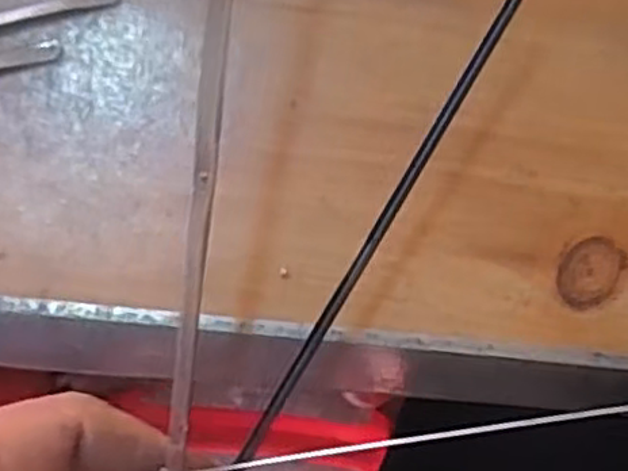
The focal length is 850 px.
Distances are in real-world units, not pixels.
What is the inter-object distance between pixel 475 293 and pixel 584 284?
0.098 feet

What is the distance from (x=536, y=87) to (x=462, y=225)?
42 mm

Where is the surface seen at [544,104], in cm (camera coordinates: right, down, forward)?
(6.2, -3.5, 22.4)

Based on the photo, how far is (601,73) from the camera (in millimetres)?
226

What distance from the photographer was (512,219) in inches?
8.80

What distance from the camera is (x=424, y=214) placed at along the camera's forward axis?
0.728 feet

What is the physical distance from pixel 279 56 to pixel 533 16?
0.068m

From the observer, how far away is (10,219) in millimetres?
219

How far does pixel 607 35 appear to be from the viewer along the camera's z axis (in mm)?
226

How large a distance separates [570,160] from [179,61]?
0.348 feet

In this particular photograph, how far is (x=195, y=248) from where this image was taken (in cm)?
17.1

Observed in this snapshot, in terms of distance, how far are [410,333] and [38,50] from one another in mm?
118

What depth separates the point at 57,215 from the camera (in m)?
0.219

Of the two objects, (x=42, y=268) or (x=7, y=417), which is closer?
(x=7, y=417)

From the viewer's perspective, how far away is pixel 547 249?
0.736 feet

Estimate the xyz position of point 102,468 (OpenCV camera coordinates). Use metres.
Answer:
(-0.046, 0.051, 0.187)

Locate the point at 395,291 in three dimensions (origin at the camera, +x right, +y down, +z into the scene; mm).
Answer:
(21, 15, 222)

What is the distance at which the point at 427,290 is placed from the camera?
22.2 centimetres

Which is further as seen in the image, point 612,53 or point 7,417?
point 612,53
